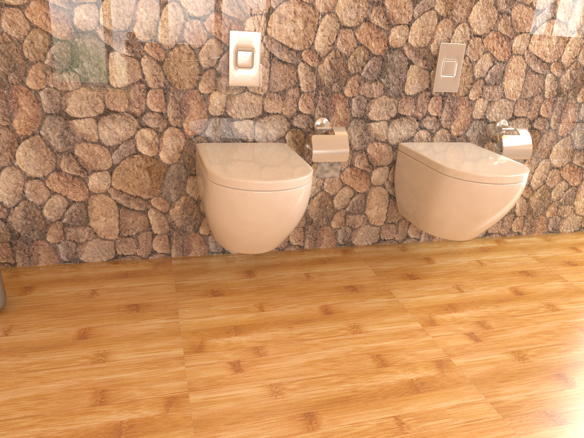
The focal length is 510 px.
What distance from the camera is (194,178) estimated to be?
6.70ft

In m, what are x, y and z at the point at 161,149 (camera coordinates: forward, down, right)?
(1.96, -0.27, -0.51)

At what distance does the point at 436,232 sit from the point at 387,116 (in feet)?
1.77

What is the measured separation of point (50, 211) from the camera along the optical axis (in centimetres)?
194

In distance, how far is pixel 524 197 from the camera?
99.9 inches

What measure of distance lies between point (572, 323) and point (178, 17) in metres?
1.83

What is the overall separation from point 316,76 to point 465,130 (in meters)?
0.76

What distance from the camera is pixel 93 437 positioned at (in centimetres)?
125

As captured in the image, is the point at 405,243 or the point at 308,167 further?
the point at 405,243

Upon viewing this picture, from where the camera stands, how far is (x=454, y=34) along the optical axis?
2.11 metres

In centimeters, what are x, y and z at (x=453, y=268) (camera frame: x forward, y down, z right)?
(226, 22, 72)

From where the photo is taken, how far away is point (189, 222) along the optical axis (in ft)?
6.91

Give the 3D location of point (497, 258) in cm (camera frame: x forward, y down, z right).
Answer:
(238, 19, 97)

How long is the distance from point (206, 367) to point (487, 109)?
1668 mm

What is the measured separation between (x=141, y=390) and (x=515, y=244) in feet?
6.42

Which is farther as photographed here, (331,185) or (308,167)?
(331,185)

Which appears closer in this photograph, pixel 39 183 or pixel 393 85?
pixel 39 183

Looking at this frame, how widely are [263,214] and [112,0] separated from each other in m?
0.90

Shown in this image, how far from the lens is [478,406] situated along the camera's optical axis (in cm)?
144

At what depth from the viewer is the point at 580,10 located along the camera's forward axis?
2.23 meters

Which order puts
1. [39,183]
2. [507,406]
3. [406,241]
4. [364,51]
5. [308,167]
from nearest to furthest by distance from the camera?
[507,406], [308,167], [39,183], [364,51], [406,241]

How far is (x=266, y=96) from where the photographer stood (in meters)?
2.00

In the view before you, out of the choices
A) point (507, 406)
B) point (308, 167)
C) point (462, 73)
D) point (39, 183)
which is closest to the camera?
point (507, 406)
